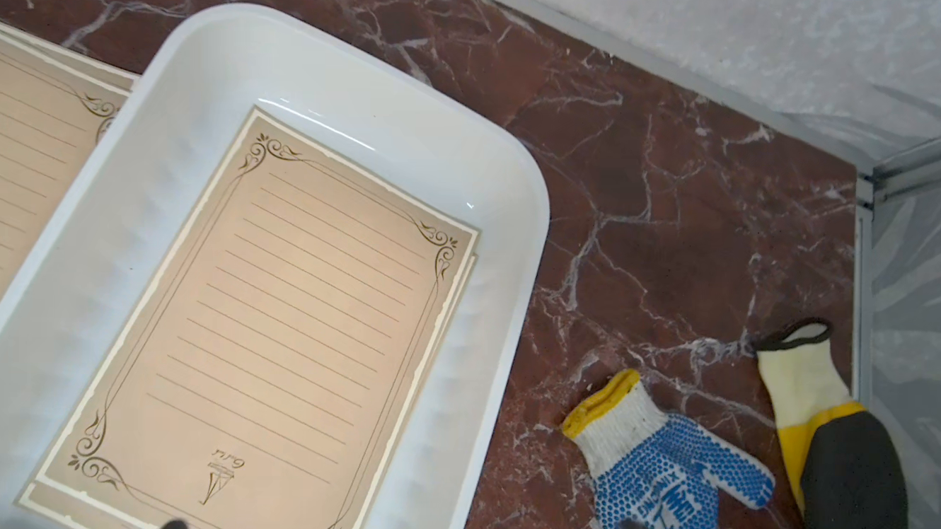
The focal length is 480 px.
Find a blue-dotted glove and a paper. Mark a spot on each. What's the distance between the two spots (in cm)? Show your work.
Blue-dotted glove: pixel (659, 462), depth ≈ 35.0 cm
Paper: pixel (243, 406), depth ≈ 30.5 cm
Gap in the image plane ≈ 29.4 cm
Depth gap = 35.0 - 30.5 = 4.5 cm
Distance = √(gap in the image plane² + depth gap²) = √(29.4² + 4.5²) = 29.7 cm
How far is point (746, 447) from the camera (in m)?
0.38
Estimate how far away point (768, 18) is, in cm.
41.0
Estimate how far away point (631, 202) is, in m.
0.41
